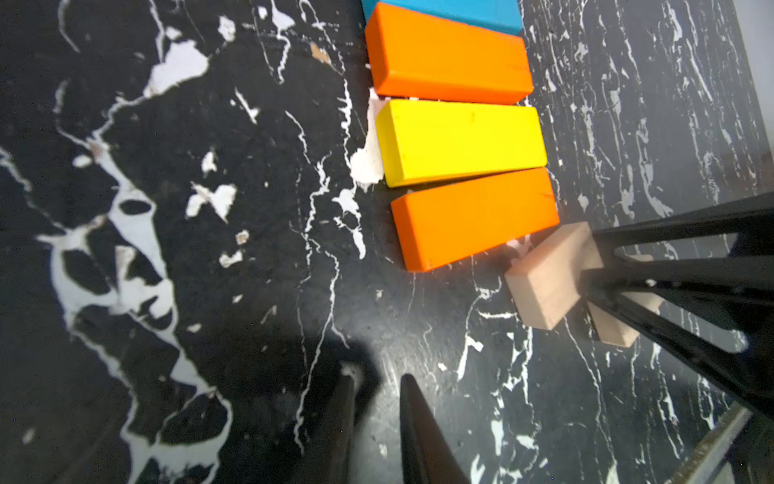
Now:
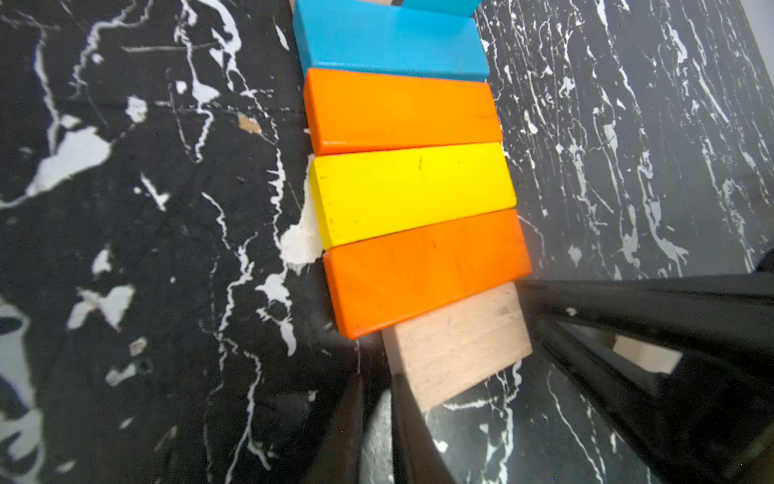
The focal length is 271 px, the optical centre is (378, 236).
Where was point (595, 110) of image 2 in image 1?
[604, 76]
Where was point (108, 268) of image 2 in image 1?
[214, 168]
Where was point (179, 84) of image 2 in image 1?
[261, 9]
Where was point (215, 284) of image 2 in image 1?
[300, 192]
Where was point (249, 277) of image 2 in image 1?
[327, 189]
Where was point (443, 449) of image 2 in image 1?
[479, 348]
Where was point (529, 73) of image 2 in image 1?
[550, 35]
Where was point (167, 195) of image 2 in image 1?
[257, 110]
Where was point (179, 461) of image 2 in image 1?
[280, 334]
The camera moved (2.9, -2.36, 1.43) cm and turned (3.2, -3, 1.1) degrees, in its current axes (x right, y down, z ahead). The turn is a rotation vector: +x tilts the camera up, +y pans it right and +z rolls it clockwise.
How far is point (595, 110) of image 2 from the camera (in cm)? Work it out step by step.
In image 1: (604, 76)
Lens distortion: small, but non-square pixels can throw off triangulation
Depth by eye ≈ 19.1 cm
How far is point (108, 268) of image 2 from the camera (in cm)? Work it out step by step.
In image 1: (214, 168)
Lens distortion: small
Corrected for the turn = (214, 168) rotated by (-3.2, 3, -1.1) degrees = (234, 189)
Disparity in x = 234 − 108 = 126 px
Pixels from centre = 234 − 378 = -144 px
Depth = (focal length × move right − pixels from centre × move ahead) / disparity = (271 × 2.9 − (-144) × 1.43) / 126 = (785.9 − (-205.92)) / 126 = 991.82 / 126 = 7.9 cm
